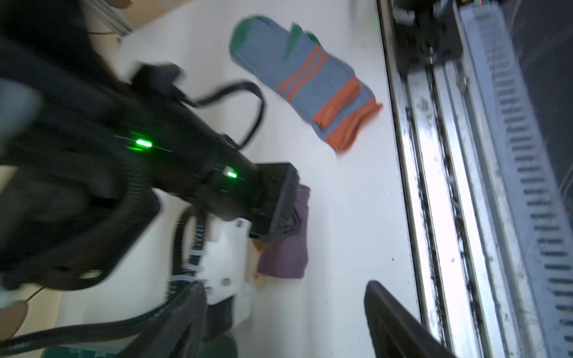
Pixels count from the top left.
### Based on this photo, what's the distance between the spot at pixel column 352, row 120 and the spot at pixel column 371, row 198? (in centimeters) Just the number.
10.2

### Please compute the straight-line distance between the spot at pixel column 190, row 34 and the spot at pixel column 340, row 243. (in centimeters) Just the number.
55.0

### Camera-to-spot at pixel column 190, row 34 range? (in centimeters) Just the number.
48.0

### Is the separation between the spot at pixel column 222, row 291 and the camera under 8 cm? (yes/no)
No.

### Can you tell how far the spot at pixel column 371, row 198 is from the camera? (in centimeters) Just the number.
25.6

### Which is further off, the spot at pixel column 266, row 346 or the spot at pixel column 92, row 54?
spot at pixel column 266, row 346

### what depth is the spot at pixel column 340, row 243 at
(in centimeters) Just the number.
25.7

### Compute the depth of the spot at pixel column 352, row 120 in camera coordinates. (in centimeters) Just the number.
27.6

